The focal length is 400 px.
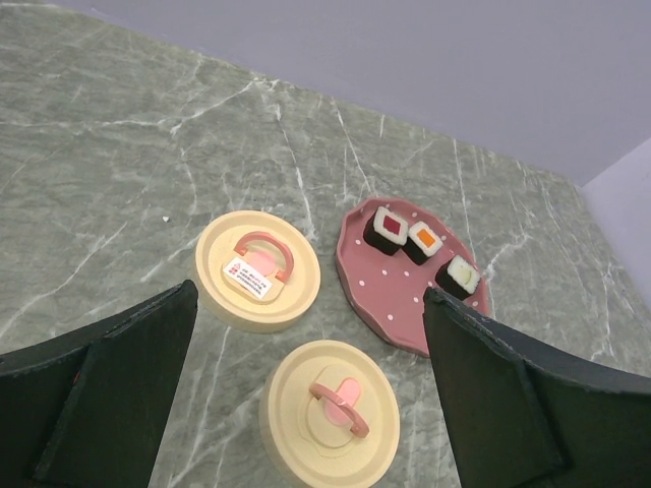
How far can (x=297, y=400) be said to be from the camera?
30.6 cm

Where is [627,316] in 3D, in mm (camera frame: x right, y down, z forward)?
(481, 111, 624)

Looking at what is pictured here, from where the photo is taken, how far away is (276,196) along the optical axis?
0.43 m

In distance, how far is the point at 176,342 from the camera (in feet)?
0.43

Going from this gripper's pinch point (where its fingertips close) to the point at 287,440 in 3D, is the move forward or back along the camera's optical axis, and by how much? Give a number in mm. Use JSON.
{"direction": "forward", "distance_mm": 138}

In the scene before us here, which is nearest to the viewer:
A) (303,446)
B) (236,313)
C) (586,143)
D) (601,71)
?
(303,446)

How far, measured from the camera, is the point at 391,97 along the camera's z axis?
2.019 ft

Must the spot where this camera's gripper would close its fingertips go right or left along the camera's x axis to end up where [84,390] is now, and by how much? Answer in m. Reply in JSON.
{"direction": "left", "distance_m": 0.044}

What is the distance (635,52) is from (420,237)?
49.3 cm

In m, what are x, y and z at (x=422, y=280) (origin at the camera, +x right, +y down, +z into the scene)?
(0.111, 0.038, 0.447)

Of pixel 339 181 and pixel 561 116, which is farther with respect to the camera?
pixel 561 116

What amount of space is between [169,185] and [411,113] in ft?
1.40

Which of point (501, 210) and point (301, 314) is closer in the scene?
point (301, 314)

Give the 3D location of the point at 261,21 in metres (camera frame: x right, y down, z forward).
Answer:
(-0.078, -0.283, 0.498)

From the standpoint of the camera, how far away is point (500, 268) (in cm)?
54.4

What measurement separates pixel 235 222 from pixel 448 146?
44.0cm

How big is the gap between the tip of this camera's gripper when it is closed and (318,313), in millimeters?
229

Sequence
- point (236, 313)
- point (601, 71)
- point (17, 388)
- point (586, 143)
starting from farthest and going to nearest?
point (586, 143)
point (601, 71)
point (236, 313)
point (17, 388)

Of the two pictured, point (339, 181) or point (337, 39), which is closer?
point (339, 181)

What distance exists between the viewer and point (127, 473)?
100mm

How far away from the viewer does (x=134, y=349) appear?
0.338 feet

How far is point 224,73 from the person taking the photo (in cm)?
50.9

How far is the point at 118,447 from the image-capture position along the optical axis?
0.10 m

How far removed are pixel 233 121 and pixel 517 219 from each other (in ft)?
1.52

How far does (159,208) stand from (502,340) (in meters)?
0.33

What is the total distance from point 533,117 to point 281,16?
0.47 meters

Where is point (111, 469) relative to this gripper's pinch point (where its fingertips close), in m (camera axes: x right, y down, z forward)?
(-0.044, 0.035, -0.057)
